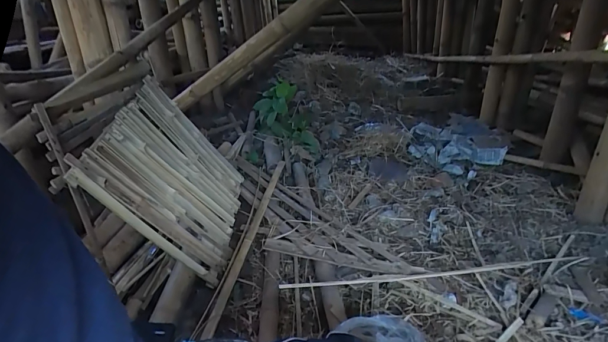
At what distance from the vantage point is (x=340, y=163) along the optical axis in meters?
1.656

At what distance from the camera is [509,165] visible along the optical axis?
64.70 inches

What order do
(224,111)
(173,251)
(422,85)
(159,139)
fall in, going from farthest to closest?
(422,85), (224,111), (159,139), (173,251)

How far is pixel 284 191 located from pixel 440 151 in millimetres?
867

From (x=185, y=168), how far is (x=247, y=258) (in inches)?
13.38

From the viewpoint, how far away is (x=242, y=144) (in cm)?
150.6

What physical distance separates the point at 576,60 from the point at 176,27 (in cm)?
179.2

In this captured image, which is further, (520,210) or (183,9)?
(183,9)

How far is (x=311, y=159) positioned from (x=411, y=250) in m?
0.621

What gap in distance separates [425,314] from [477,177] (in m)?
0.901

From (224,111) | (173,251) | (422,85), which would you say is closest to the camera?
(173,251)

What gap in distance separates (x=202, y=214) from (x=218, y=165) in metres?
0.216

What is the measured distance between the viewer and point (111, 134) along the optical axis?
0.858 meters

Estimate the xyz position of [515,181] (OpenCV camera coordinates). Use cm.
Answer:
(92.6, 4.8, 152.6)

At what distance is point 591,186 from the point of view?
1249 mm

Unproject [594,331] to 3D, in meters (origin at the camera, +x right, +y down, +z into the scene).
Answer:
(0.727, 0.402, 0.870)

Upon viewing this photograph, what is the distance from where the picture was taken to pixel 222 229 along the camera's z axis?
112.1cm

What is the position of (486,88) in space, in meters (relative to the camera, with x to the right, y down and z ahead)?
(1.049, -0.474, 2.004)

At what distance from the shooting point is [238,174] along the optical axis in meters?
1.312

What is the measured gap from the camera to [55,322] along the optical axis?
0.242 meters

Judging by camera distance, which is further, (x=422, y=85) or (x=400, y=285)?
(x=422, y=85)

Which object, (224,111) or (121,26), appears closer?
(121,26)

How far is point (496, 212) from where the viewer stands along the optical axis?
137.6cm
